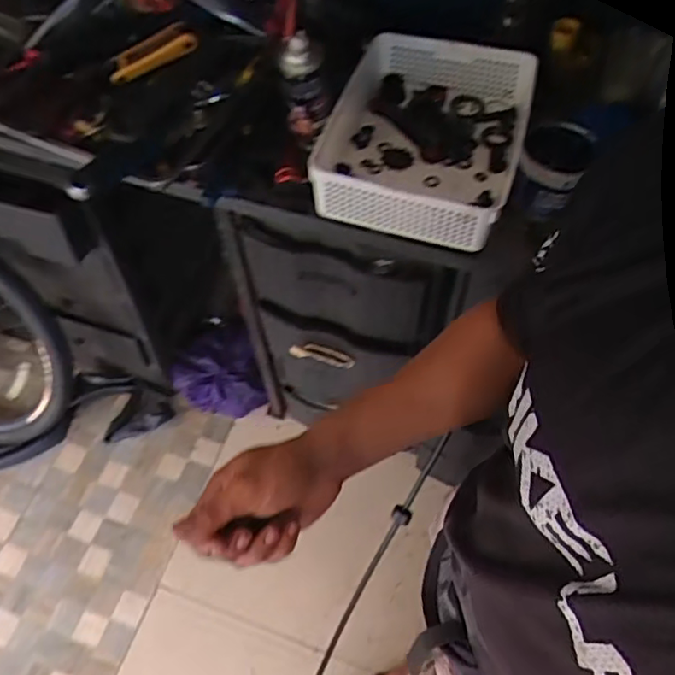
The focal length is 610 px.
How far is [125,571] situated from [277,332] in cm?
75.7

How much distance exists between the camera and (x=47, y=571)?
1.491 meters

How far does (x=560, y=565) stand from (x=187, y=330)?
4.535 ft

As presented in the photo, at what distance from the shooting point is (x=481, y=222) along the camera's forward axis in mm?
715

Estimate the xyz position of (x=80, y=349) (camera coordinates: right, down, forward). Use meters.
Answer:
(-0.671, 0.030, 1.588)

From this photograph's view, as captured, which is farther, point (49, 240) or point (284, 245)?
point (49, 240)

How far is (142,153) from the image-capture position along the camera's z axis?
2.566ft

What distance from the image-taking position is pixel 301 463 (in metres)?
0.481

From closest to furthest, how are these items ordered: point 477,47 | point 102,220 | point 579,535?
point 579,535 → point 477,47 → point 102,220

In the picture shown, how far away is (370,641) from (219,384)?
2.310ft

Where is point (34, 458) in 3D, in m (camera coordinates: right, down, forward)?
(-0.796, 0.318, 1.597)

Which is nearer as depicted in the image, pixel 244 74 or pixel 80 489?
pixel 244 74

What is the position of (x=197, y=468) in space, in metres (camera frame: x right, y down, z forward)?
(-0.362, 0.340, 1.575)

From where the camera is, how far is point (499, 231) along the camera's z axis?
82.1 centimetres

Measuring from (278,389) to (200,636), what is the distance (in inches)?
22.95

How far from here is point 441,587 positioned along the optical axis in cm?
59.8

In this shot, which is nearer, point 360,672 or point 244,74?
point 244,74

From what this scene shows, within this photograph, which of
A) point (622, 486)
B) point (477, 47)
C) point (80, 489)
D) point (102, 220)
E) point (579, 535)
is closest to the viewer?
point (622, 486)

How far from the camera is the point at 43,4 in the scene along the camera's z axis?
1368mm

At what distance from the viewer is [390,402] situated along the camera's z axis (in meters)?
0.513

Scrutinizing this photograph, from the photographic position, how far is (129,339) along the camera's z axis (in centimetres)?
146.8

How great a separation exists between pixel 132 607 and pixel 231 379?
57.9 centimetres

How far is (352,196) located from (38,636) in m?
1.257
